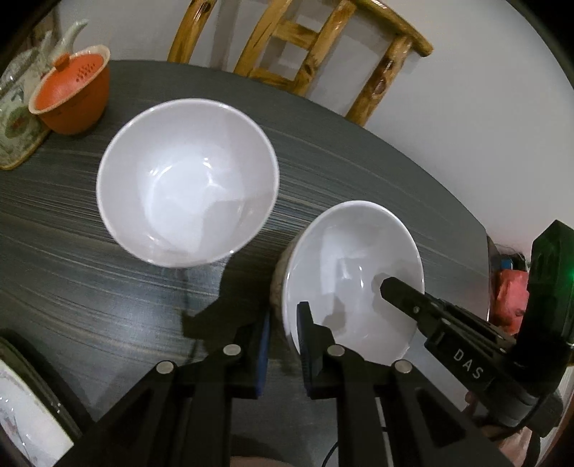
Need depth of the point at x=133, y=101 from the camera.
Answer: 155 mm
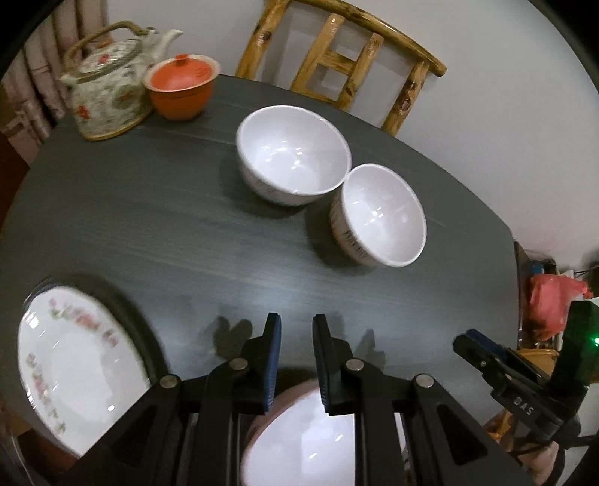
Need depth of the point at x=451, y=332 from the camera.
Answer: 304 mm
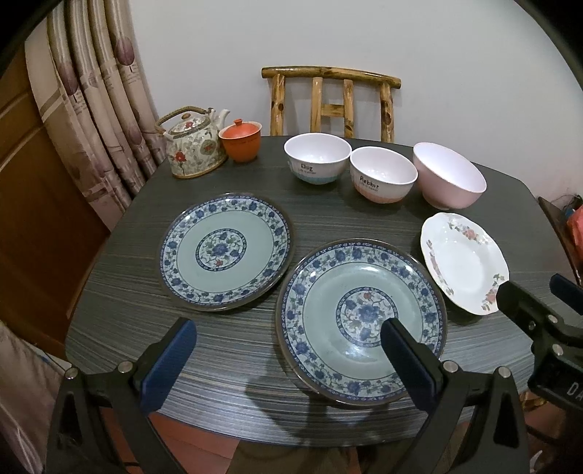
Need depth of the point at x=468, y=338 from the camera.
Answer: 204 mm
